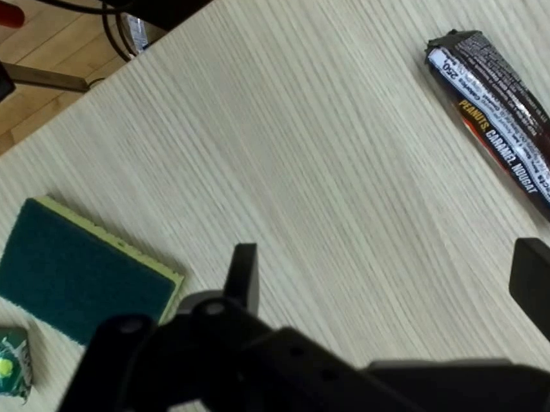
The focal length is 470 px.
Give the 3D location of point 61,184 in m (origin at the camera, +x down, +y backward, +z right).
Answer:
(-0.014, -0.315, -0.139)

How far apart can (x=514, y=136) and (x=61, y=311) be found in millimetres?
283

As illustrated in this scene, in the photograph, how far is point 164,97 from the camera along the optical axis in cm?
29.3

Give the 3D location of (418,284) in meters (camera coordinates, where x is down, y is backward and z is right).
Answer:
(0.046, -0.275, 0.085)

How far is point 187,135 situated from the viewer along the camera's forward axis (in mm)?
293

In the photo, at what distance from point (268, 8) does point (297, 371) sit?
0.235 m

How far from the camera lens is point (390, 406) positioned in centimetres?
7.5

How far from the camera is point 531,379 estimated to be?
9.1 cm

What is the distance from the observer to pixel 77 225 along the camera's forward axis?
0.299 meters

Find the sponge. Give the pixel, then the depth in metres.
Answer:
(85, 272), 0.298 metres

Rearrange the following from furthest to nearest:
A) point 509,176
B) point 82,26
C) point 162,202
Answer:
point 82,26, point 162,202, point 509,176

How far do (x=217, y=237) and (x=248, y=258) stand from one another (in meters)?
0.156

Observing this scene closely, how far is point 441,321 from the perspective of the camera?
10.81 inches

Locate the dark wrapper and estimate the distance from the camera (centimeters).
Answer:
[515, 134], 22.6 centimeters

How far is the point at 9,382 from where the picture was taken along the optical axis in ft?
1.057

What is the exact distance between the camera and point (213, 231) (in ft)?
0.975

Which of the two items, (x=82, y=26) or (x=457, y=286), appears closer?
(x=457, y=286)

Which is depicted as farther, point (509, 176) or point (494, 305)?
point (494, 305)

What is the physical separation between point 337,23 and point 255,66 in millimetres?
52
